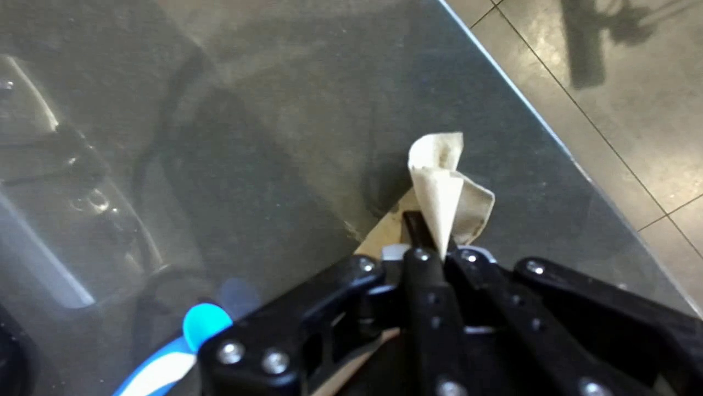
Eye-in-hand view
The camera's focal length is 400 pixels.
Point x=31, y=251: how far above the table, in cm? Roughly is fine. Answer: Roughly 0 cm
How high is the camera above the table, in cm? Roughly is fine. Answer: Roughly 17 cm
